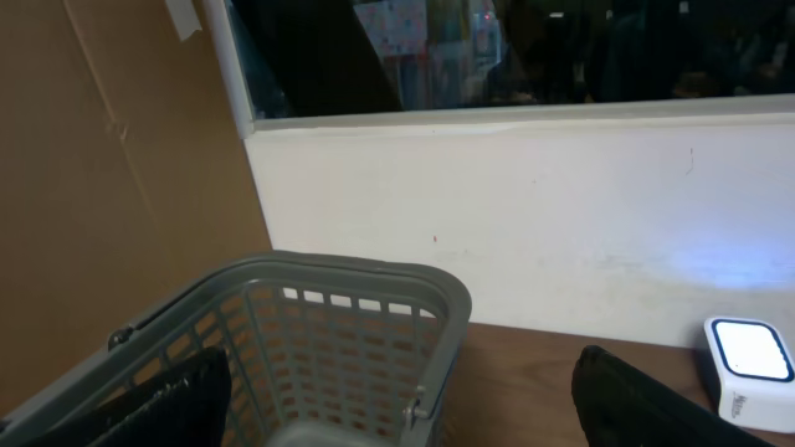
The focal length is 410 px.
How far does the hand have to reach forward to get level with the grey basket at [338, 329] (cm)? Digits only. 27.8
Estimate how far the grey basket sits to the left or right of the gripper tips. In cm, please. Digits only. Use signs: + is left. +6.9
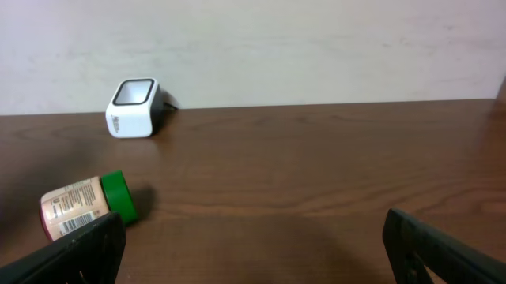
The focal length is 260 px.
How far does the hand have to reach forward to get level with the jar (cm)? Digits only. 13.7
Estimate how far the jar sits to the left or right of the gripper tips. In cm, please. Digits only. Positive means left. +17.9
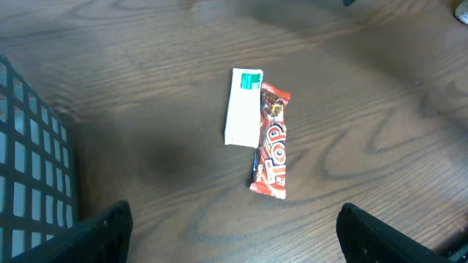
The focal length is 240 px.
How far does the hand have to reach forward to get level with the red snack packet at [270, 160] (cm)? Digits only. 22.6
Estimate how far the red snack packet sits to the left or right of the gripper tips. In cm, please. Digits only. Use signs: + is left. -5.2
